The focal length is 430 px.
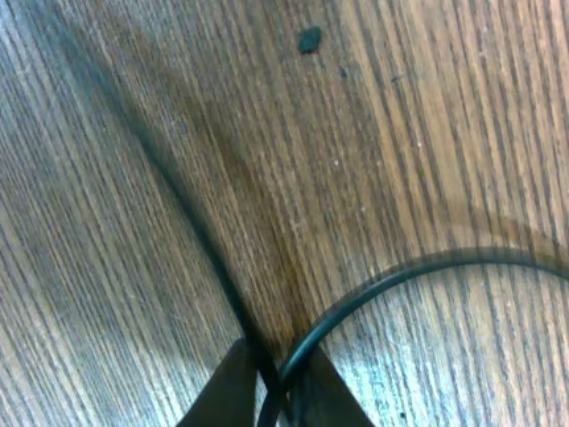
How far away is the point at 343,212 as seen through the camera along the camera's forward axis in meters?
0.090

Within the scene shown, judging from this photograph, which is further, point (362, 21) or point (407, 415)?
point (407, 415)

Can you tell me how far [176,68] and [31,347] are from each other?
71mm

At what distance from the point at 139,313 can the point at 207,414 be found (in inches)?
1.59

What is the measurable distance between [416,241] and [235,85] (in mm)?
50

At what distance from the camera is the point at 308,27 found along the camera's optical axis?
81mm

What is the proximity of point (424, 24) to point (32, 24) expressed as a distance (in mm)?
76

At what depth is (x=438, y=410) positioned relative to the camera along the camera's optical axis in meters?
0.102

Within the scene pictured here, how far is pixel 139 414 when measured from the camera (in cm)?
10.2

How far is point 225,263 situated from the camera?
0.093 metres

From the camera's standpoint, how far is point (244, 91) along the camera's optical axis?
0.276 feet

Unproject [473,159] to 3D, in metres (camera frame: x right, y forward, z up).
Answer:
(0.039, 0.088, 0.011)

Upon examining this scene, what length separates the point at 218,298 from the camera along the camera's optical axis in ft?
0.311

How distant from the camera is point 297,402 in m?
0.096

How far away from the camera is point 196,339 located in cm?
9.7

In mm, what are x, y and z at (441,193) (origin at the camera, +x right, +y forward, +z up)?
(33, 90, 4)

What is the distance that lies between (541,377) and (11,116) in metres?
0.130

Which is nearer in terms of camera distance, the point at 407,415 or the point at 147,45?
the point at 147,45

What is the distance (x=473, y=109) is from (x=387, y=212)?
2.7 cm

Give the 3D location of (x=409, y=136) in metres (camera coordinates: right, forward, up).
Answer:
(0.025, 0.087, 0.016)
